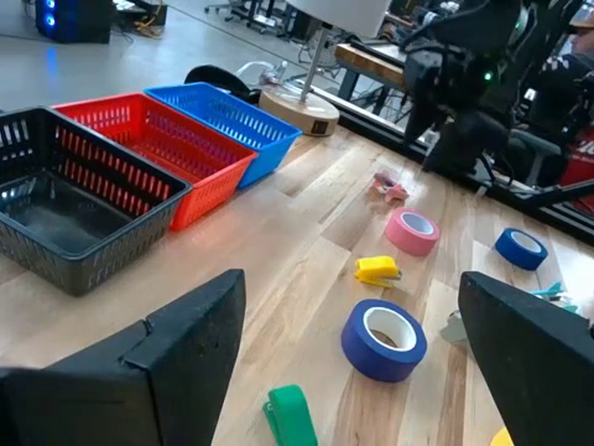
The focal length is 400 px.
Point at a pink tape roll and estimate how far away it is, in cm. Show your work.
Location: (412, 231)
Edge pixels: (390, 220), (435, 246)
Size in pixels = √((435 - 390)² + (246 - 220)²) = 52 px
Actual size ≈ 5.9 cm
Distance = focal length × actual size / size in pixels = 400 × 5.9 / 52 = 45.4 cm
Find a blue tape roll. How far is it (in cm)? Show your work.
Location: (383, 361)
Edge pixels: (351, 315), (414, 367)
Size in pixels = √((414 - 351)² + (367 - 315)²) = 82 px
Actual size ≈ 5.8 cm
Distance = focal length × actual size / size in pixels = 400 × 5.8 / 82 = 28.3 cm
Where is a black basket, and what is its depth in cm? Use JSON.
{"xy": [34, 183], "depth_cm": 33.9}
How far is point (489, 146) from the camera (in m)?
0.46
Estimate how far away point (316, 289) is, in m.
0.36
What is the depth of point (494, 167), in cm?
78.8
